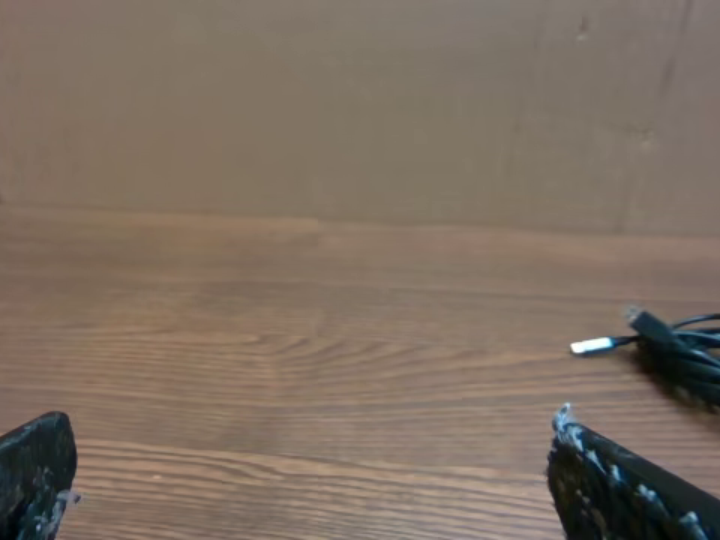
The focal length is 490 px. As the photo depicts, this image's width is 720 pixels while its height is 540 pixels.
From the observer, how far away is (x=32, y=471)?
0.077m

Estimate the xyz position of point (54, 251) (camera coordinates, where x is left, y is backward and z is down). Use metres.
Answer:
(0.345, -0.521, -0.021)

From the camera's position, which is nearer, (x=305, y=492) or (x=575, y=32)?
(x=305, y=492)

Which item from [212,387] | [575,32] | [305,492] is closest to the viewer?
[305,492]

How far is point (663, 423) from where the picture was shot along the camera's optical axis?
0.345 m

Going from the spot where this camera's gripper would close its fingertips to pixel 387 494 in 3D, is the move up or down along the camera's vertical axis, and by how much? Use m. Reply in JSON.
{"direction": "down", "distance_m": 0.096}

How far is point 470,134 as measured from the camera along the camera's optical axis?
58.1 centimetres

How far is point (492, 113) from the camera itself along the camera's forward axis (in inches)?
22.43

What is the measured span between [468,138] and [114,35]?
42.8 centimetres

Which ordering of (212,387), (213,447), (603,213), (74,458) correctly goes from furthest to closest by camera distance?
1. (603,213)
2. (212,387)
3. (213,447)
4. (74,458)

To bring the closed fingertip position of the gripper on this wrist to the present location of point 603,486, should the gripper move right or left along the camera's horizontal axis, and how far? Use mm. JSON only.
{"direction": "right", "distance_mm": 48}

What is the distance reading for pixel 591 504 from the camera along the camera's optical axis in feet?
0.279

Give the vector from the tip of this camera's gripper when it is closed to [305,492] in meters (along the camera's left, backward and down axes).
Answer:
(0.023, -0.184, 0.095)

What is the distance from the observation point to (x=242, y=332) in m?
0.410

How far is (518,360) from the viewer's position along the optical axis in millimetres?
396

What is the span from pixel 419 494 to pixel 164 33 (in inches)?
21.11

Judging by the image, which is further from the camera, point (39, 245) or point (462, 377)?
point (39, 245)

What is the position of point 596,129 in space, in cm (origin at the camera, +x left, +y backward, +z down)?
(-26.8, -57.7, -16.0)

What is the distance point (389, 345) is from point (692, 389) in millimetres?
211

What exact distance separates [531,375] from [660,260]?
288 millimetres

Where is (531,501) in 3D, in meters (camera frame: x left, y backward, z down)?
(-0.097, -0.285, 0.132)

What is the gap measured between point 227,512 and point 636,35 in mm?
589

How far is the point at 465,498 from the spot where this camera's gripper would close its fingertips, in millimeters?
223

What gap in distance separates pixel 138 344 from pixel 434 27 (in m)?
0.437

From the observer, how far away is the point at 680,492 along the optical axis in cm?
6.9

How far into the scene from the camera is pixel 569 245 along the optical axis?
1.938 ft

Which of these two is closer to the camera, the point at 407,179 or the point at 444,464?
the point at 444,464
